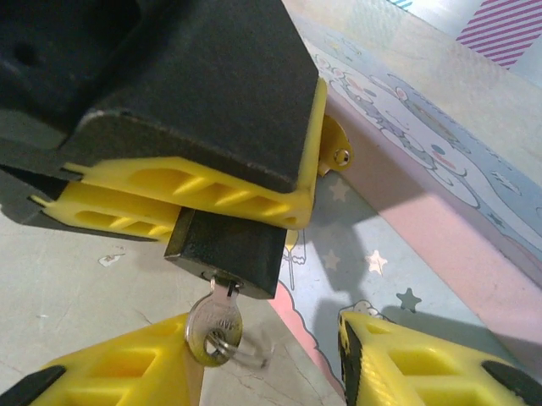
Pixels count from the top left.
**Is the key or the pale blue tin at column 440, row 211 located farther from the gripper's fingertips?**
The pale blue tin

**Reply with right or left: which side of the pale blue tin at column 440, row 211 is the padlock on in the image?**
Left

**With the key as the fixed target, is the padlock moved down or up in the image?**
Down

